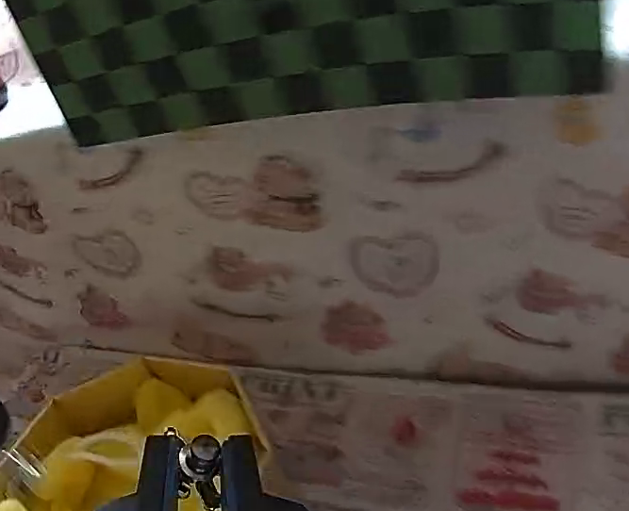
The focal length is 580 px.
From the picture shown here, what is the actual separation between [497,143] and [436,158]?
0.072ft

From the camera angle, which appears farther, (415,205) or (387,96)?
(415,205)

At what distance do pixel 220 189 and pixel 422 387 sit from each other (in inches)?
5.02

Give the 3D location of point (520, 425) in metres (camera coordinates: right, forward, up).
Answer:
(0.091, 0.231, -0.070)

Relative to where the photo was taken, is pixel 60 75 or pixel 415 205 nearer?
pixel 60 75

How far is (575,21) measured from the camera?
0.130 m

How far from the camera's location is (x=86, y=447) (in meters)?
0.215

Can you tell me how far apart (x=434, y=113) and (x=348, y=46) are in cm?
4.4

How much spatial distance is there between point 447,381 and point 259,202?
0.394 ft

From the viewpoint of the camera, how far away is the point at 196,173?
0.219m

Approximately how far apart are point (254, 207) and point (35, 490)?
14.9cm

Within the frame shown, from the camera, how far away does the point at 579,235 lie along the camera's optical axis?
0.196m

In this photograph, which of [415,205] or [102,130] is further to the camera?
[415,205]

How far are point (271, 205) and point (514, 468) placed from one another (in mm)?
144

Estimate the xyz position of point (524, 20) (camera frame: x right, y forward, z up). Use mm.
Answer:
(56, 134, 60)

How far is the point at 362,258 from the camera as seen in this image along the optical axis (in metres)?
0.232

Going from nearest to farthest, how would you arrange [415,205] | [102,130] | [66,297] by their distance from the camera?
[102,130]
[415,205]
[66,297]

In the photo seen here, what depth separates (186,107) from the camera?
174 millimetres

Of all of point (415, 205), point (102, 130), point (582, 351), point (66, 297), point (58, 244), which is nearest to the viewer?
point (102, 130)

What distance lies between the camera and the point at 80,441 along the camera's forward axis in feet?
0.716

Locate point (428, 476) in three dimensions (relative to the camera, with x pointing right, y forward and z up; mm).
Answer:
(49, 220, -87)

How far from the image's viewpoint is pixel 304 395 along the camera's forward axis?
271 mm

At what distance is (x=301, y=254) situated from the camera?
0.238m
